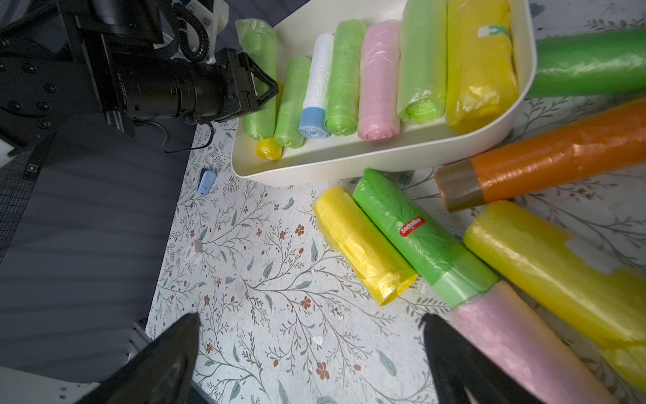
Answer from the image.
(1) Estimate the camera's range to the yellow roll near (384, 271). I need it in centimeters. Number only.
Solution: 21.7
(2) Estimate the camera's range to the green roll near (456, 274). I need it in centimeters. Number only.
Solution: 18.6
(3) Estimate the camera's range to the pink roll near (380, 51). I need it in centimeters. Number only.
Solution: 27.8
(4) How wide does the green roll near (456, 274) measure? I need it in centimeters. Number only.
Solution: 4.2
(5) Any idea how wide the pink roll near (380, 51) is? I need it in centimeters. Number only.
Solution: 4.5
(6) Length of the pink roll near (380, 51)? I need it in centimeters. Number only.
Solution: 14.0
